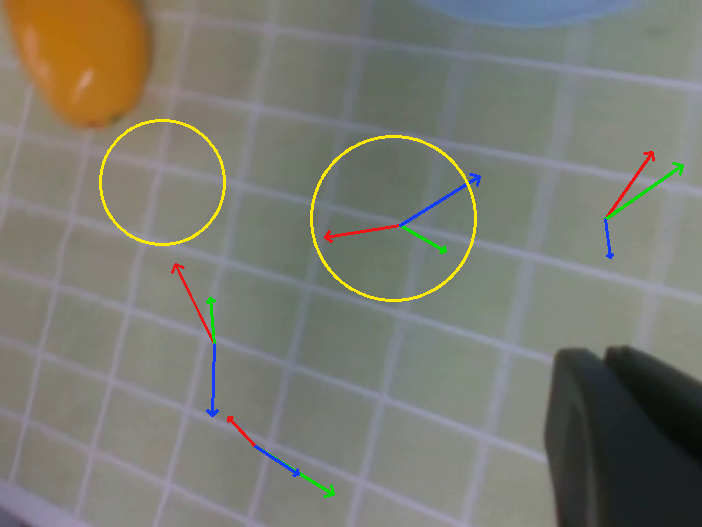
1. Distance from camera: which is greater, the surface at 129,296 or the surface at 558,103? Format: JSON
{"answer": "surface at 129,296"}
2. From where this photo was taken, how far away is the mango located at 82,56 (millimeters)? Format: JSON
{"answer_mm": 320}
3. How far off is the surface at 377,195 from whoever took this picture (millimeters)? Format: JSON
{"answer_mm": 316}
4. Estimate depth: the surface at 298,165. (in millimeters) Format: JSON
{"answer_mm": 330}
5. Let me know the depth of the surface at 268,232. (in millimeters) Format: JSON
{"answer_mm": 333}
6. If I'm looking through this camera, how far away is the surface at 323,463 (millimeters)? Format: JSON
{"answer_mm": 318}
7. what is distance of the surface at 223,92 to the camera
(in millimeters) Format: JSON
{"answer_mm": 345}
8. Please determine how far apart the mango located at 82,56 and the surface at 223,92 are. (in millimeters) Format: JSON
{"answer_mm": 68}
